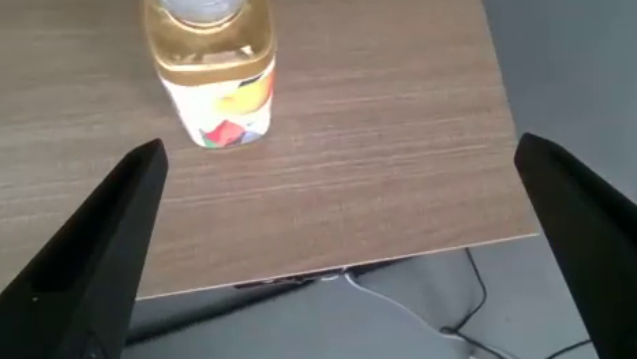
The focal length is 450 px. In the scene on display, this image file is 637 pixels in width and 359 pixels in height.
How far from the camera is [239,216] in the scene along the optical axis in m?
0.323

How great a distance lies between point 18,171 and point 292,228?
0.199m

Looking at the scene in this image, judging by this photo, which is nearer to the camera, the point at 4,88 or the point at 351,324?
the point at 4,88

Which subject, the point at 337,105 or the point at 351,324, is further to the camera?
the point at 351,324

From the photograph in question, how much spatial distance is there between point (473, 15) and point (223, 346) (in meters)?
0.867

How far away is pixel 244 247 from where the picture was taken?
31.9 centimetres

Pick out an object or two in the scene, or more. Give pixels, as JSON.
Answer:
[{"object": "juice bottle", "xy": [210, 47]}]

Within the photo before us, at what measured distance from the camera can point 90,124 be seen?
320 millimetres

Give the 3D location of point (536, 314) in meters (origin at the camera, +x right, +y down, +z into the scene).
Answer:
(0.545, 0.338, 1.127)

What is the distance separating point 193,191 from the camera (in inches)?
12.66

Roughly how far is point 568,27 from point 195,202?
128.7 centimetres

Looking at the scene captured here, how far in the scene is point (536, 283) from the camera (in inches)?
44.81

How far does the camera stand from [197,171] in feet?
1.066

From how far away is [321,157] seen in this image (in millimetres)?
341

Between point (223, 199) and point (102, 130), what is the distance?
0.102 m

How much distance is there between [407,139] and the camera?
0.354 meters

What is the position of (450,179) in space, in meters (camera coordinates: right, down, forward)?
(0.104, 0.000, 0.354)
